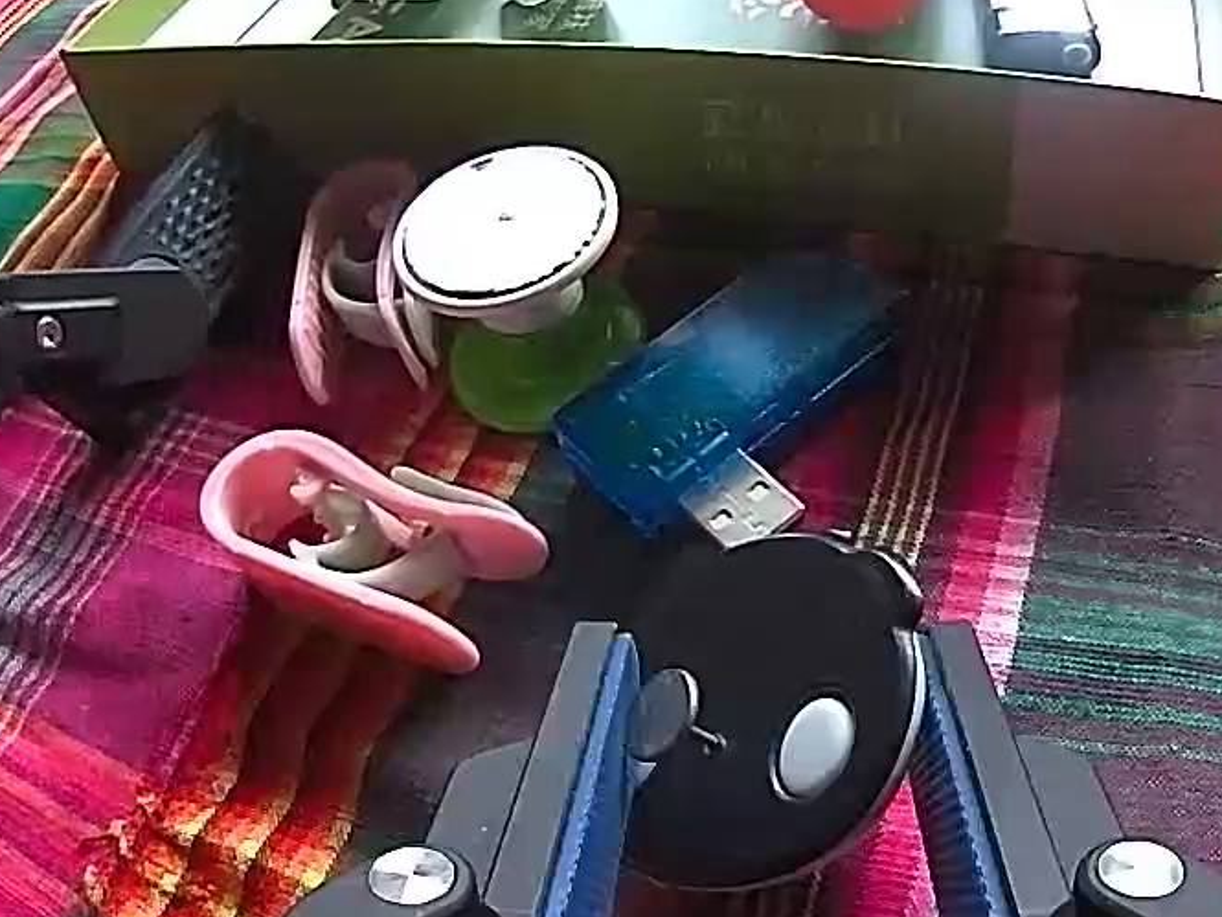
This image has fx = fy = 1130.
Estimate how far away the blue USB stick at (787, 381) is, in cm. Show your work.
Actual size ≈ 5.1 cm
Edges: (615, 513), (896, 299)
Apparent size = √((896 − 615)² + (513 − 299)²) = 353 px
Distance from the camera = focal length × actual size ÷ apparent size = 1130 × 5.1 ÷ 353 = 16.3 cm
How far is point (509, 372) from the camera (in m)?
0.171
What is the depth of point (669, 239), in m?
0.197
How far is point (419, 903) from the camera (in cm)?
7.2
